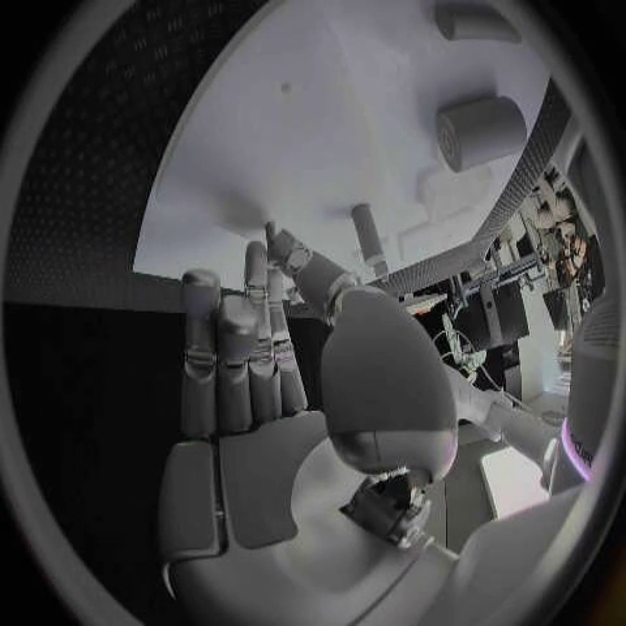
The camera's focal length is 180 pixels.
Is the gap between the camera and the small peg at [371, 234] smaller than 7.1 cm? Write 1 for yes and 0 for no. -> 0
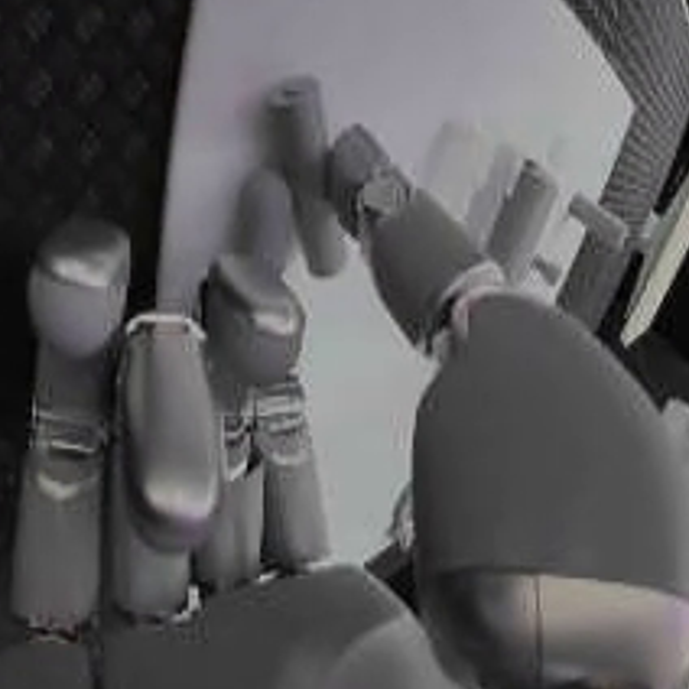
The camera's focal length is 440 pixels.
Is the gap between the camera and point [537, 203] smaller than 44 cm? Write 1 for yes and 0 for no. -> 1
